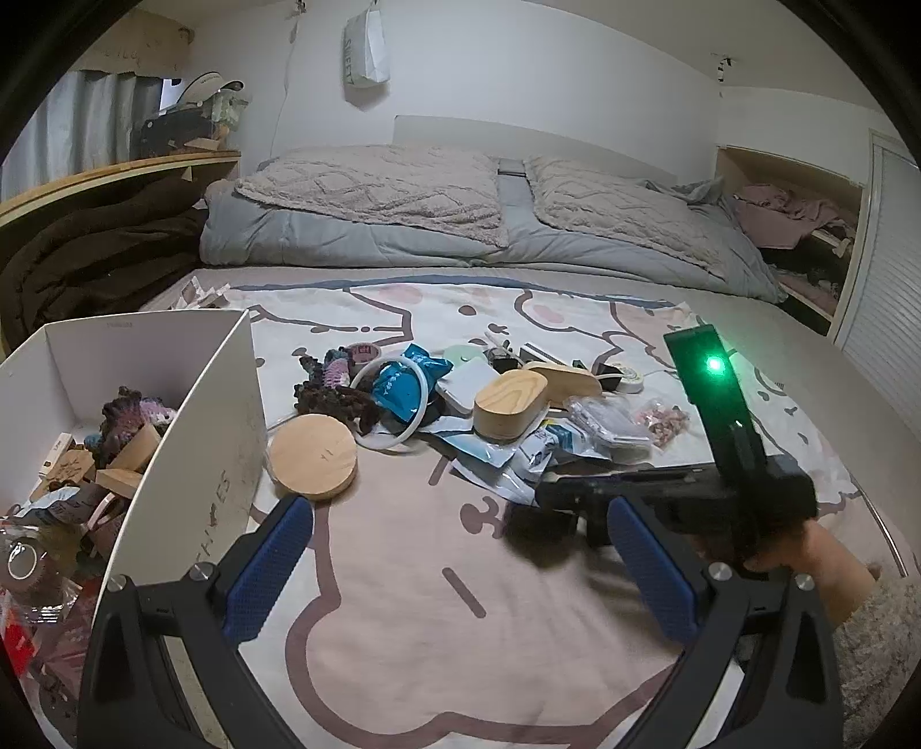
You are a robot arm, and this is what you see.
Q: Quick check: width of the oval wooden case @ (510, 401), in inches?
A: About 1.9 in.
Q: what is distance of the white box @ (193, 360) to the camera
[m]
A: Roughly 0.216 m.
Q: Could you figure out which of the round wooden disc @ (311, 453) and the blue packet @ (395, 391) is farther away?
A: The blue packet is deeper.
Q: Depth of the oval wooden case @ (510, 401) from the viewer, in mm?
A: It's 278 mm away.
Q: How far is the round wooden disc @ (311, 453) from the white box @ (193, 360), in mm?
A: They're about 121 mm apart.
